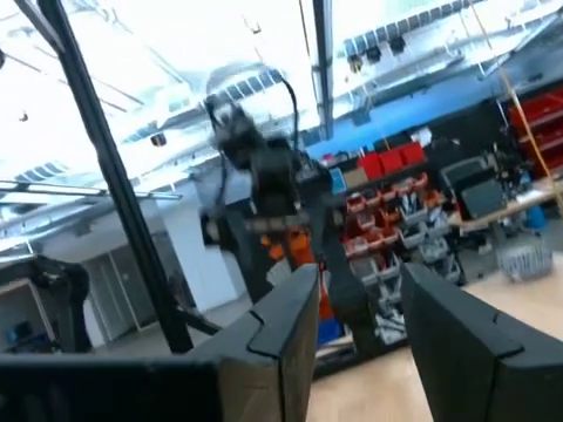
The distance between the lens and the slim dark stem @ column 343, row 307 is 74cm.
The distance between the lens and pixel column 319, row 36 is 374cm.
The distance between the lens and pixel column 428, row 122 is 445cm.
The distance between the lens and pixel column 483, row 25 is 401cm.
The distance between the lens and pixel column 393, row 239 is 249cm.
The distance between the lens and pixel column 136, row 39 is 338cm.
